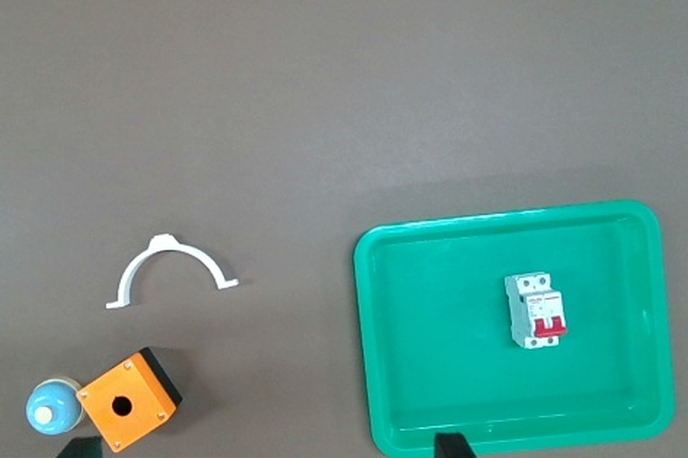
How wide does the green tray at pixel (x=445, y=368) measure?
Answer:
About 33.0 cm.
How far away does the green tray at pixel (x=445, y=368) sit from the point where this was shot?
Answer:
About 64.6 cm.
